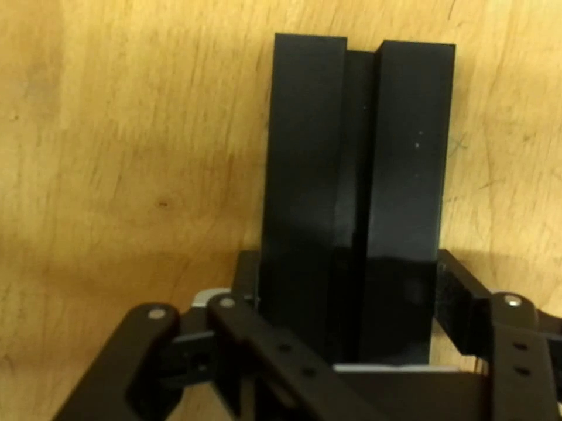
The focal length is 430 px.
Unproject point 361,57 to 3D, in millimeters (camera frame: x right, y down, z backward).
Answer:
(28, -54, -153)

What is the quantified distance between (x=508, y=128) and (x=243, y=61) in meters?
0.108

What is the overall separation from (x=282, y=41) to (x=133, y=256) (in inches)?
3.77

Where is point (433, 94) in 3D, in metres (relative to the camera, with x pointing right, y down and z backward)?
(0.052, -0.040, -0.149)

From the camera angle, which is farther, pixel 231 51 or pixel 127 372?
pixel 231 51

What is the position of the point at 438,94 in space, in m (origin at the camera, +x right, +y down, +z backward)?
(0.054, -0.040, -0.149)

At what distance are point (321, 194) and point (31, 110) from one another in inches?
4.42

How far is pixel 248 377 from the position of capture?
100 mm

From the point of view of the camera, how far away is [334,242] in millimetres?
156

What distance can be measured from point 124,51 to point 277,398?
0.134 metres

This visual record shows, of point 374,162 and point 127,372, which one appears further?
point 374,162

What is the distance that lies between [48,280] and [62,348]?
27mm

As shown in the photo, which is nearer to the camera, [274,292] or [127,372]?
[127,372]

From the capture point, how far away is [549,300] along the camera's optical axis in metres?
0.181

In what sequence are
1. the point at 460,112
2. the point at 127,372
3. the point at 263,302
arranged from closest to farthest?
the point at 127,372
the point at 263,302
the point at 460,112

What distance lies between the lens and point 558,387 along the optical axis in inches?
4.63

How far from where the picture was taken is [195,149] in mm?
163

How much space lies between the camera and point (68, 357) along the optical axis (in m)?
0.163

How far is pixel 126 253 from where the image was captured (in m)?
0.163

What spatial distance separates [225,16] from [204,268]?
97mm

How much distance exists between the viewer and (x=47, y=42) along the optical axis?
0.514 feet

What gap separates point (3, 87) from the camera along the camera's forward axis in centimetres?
15.6

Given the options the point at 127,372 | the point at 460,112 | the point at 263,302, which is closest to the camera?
the point at 127,372
